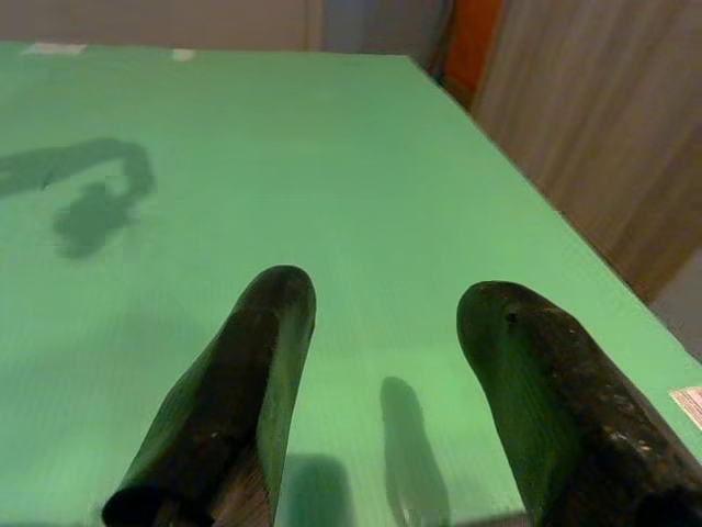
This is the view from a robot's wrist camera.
Query: Which of pixel (415, 413) or pixel (491, 195) is the shorter distance from the camera? Tell me briefly.
Result: Going with pixel (415, 413).
Query: i need the depth for pixel (285, 154)
Answer in a sentence.
Result: It's 12.3in away.
Query: What depth does the camera see pixel (512, 356) at? Answer in a sentence.
Result: Pixel (512, 356) sits about 3.0in away.
Query: For this image, is pixel (230, 277) less than 20in away from the camera? Write 1 for yes and 0 for no.
Result: 1
